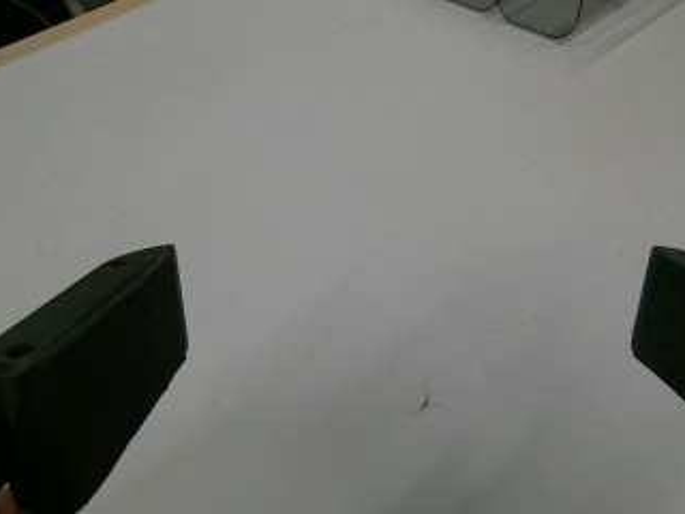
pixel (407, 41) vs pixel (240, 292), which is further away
pixel (407, 41)

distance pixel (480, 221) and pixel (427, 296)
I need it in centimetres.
approximately 4.5 cm

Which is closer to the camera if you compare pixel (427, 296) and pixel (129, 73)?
pixel (427, 296)

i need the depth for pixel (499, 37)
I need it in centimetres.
approximately 28.6 cm

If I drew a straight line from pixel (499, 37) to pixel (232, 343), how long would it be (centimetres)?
approximately 24.5 cm

